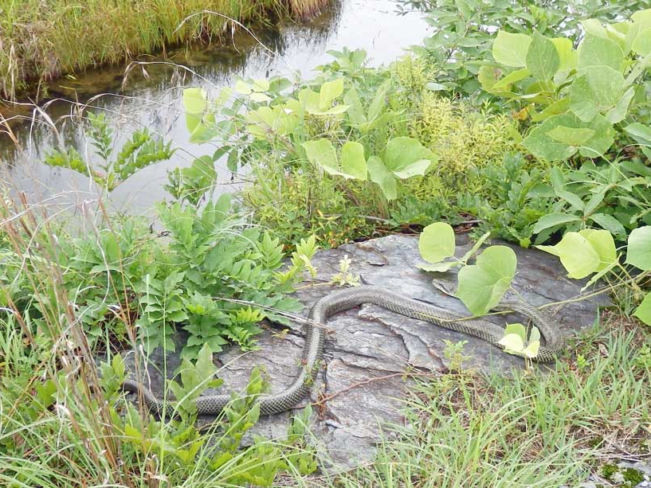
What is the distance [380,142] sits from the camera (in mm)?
4054

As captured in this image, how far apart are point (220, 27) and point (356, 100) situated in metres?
6.03

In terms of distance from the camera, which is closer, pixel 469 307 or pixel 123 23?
pixel 469 307

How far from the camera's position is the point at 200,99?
419 cm

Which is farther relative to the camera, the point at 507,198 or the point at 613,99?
the point at 507,198

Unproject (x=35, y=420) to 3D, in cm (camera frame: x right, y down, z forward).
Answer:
(-107, 65, 246)

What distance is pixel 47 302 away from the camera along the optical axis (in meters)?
2.50

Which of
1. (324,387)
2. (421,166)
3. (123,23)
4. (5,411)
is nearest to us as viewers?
(5,411)

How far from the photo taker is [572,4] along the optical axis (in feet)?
15.6

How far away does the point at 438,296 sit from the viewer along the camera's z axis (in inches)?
134

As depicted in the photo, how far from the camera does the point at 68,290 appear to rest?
2.87 meters

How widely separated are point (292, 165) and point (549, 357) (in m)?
2.26

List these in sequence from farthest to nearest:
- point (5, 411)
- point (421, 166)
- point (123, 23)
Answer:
1. point (123, 23)
2. point (421, 166)
3. point (5, 411)

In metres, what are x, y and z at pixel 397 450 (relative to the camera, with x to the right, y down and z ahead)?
(0.28, 0.80, 2.58)

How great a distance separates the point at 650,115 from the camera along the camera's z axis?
3374 millimetres

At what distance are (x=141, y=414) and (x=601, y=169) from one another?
2.58 metres

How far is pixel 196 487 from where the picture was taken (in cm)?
226

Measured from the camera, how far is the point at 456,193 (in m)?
3.96

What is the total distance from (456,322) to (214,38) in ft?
24.1

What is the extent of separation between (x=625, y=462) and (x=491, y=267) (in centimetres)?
94

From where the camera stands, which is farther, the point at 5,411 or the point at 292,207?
the point at 292,207

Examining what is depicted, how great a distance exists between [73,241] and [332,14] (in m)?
8.40

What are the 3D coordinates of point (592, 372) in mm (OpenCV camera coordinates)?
(1147, 554, 2863)
